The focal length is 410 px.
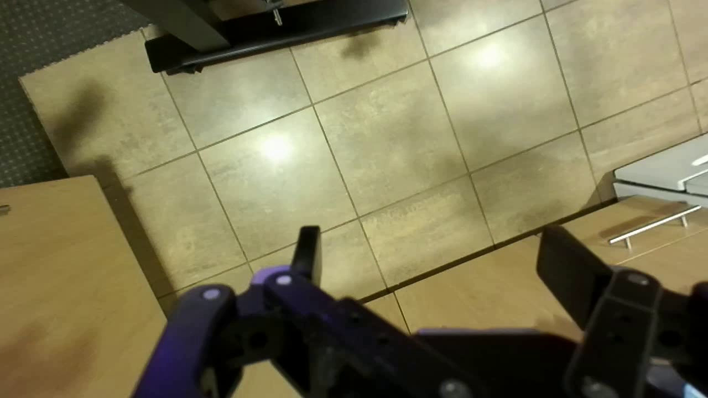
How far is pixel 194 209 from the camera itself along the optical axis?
1.169 meters

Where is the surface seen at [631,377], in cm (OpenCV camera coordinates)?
(4.9, 3.2, 7.3)

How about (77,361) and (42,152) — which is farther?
(42,152)

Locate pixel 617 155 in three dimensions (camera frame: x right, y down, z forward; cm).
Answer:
(76.4, -13.0, 118.9)

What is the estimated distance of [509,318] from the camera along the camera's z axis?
2.575ft

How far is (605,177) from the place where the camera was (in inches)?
47.00

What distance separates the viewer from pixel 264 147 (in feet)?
3.781

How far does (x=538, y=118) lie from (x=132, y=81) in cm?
114.0

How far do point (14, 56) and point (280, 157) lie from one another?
0.737 meters

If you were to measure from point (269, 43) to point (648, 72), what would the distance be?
106.8cm

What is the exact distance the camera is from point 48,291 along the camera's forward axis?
0.784 m

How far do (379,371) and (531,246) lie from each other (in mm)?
1052

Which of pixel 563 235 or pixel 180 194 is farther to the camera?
pixel 180 194

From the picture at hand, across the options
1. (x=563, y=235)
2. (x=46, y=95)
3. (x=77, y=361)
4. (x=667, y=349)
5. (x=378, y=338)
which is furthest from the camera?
(x=46, y=95)

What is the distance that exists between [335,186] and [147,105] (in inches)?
22.30

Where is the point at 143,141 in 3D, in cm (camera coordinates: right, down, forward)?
(-59.8, -16.3, 114.1)

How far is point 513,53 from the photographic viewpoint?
1.140m

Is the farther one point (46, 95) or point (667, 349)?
point (46, 95)

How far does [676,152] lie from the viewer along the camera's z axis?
45.61 inches

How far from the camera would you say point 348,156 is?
1.158m

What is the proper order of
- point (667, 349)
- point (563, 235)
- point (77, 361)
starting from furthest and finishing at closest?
point (77, 361) > point (563, 235) > point (667, 349)

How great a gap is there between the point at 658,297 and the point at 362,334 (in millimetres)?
84

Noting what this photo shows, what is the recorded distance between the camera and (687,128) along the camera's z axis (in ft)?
3.908
